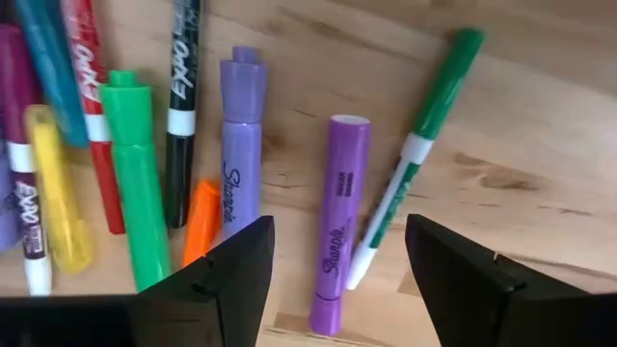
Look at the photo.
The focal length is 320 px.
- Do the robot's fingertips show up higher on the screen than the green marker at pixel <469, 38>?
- No.
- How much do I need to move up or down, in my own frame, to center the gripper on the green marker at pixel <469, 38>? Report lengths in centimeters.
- Roughly 6.3 cm up.
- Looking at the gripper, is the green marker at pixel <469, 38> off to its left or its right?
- Right, as far as I can tell.
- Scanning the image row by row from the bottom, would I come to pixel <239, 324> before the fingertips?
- Yes.
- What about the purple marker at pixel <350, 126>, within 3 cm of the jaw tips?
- no
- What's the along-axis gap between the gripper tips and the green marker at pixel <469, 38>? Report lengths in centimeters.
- About 4.0 cm along the axis.
